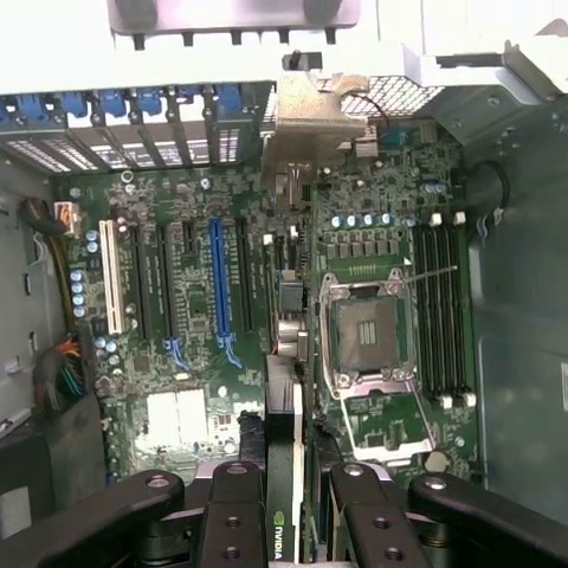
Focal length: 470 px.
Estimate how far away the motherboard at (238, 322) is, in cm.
37.5
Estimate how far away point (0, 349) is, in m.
0.259
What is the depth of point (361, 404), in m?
0.380
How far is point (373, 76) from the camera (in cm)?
22.5
